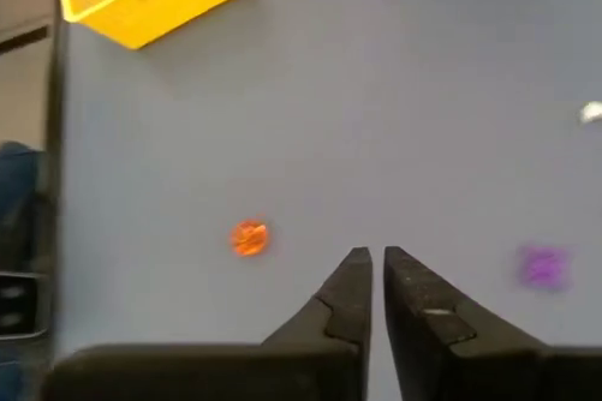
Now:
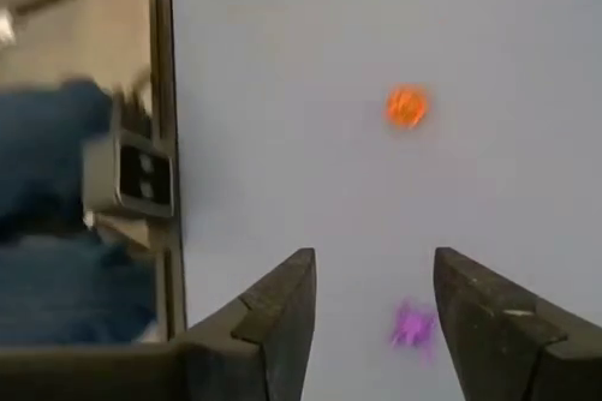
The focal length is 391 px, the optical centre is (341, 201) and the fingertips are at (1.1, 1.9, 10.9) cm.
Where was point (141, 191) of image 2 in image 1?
[3, 323]
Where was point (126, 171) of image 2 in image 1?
out of view
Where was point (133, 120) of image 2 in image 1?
[8, 250]
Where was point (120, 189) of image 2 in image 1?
out of view
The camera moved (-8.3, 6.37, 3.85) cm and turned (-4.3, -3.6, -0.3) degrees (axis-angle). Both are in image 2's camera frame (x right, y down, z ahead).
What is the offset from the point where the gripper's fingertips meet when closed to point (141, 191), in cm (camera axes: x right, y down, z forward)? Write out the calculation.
In image 1: (3, 323)
Lens distortion: small
Corrected for the turn = (3, 323) rotated by (4.3, 3.6, 0.3) degrees = (49, 285)
Parallax in y = 285 − 191 = 94 px
Pixels from centre = 285 − 201 = 84 px
Depth = (focal length × move down − pixels from centre × move ahead) / parallax = (391 × 6.37 − 84 × 3.85) / 94 = (2490.67 − 323.4) / 94 = 2167.27 / 94 = 23.1 cm
Right of the camera = (x − centre x) × depth / focal length = (141 − 341) × 23.1 / 391 = -11.8 cm
Down from the camera = (y − centre y) × depth / focal length = (191 − 201) × 23.1 / 391 = -0.6 cm
Offset = (right, down, depth) − fingertips = (-11.8, -0.6, 23.1) − (1.1, 1.9, 10.9) = (-12.9, -2.5, 12.2) cm
Between the fingers? no
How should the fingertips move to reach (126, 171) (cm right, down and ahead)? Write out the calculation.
In image 1: out of view, so can't triangulate
Depth by eye ≈ 22.6 cm
Right of the camera = (x − centre x) × depth / focal length = (126 − 341) × 22.6 / 391 = -12.4 cm
Down from the camera = (y − centre y) × depth / focal length = (171 − 201) × 22.6 / 391 = -1.7 cm
Offset = (right, down, depth) − fingertips = (-12.4, -1.7, 22.6) − (1.1, 1.9, 10.9) = (-13.5, -3.6, 11.7) cm
Between the fingers? no
